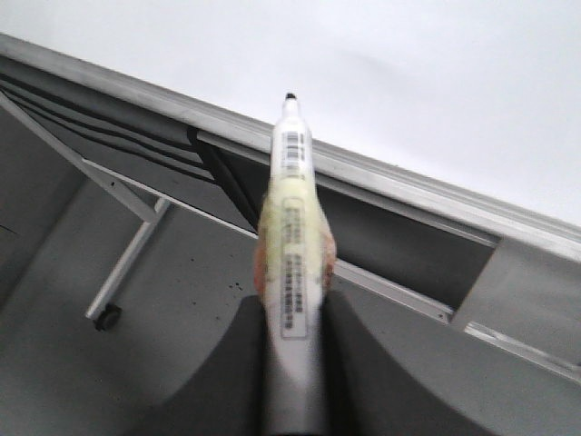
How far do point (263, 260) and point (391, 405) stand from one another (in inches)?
2.32

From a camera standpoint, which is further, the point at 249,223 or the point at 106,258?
the point at 106,258

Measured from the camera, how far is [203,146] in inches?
18.48

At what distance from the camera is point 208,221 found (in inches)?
48.51

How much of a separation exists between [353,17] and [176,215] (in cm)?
110.1

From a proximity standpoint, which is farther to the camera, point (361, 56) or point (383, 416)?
point (361, 56)

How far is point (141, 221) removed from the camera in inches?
50.37

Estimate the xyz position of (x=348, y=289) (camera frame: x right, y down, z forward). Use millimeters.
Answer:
(131, 197, 1082)

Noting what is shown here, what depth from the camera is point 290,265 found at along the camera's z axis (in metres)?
0.11

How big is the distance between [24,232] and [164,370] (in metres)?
0.56

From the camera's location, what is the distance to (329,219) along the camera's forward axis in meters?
0.50

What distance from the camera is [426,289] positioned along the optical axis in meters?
0.57

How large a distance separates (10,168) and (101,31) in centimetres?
98.5

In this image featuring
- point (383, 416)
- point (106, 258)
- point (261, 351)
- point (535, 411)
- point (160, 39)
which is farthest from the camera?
point (106, 258)

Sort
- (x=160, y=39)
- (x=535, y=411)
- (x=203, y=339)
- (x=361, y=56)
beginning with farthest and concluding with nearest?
1. (x=203, y=339)
2. (x=535, y=411)
3. (x=160, y=39)
4. (x=361, y=56)

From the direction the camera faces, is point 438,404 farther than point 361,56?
No

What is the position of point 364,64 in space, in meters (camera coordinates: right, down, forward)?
(0.038, -0.077, 0.238)

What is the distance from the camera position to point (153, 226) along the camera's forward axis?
1.20m

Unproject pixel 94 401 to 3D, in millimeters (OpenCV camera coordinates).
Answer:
(-492, 475, 1106)

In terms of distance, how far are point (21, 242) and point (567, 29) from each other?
4.512 feet

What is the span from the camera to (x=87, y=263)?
126.8cm

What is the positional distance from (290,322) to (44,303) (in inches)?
53.60

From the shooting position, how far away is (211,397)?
0.07 m
